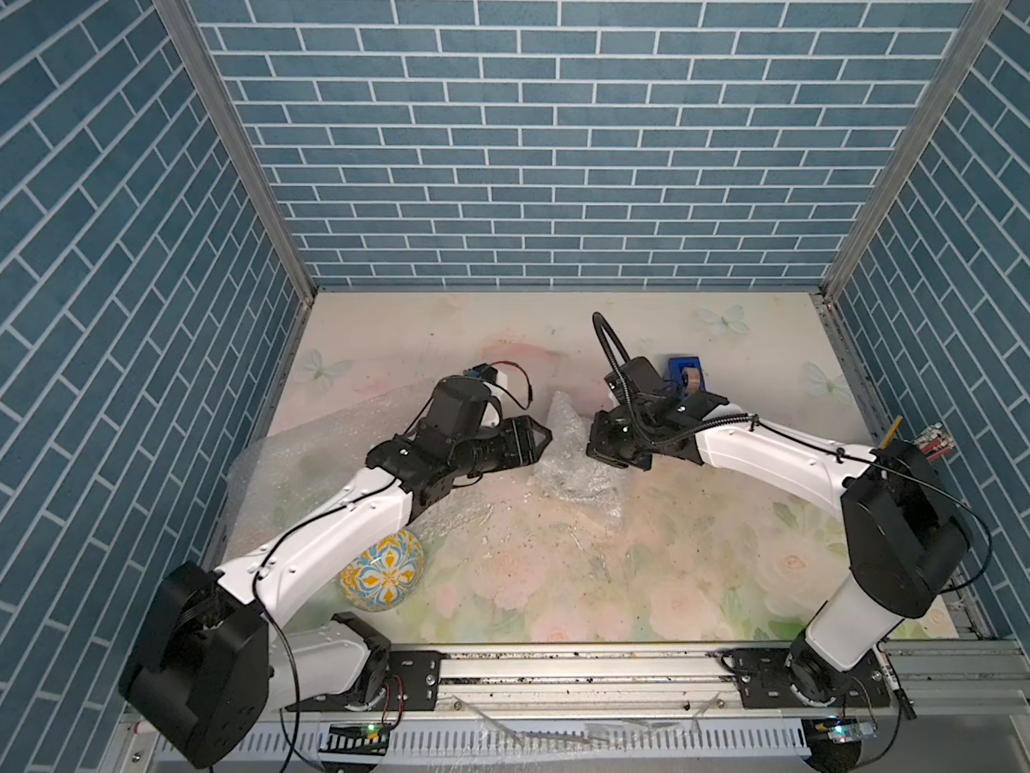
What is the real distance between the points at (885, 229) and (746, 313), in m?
0.31
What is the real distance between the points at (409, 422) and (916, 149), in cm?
103.8
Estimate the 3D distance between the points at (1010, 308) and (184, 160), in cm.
125.6
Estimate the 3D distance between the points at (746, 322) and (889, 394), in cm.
30.1
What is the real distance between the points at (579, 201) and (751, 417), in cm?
64.7
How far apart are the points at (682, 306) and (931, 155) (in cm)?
51.9
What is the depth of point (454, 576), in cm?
84.8
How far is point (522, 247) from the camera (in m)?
1.18
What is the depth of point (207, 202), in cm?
91.2
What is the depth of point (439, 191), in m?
1.08
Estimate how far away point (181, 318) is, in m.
0.84
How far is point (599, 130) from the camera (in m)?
0.97
